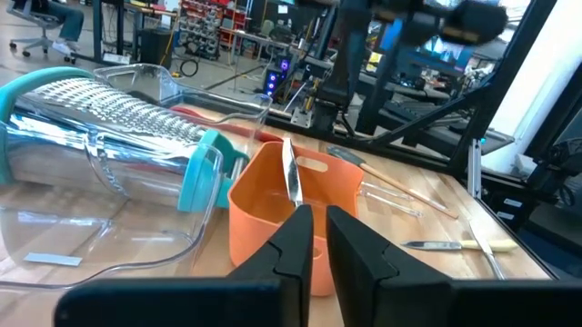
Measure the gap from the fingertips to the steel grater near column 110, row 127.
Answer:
30 centimeters
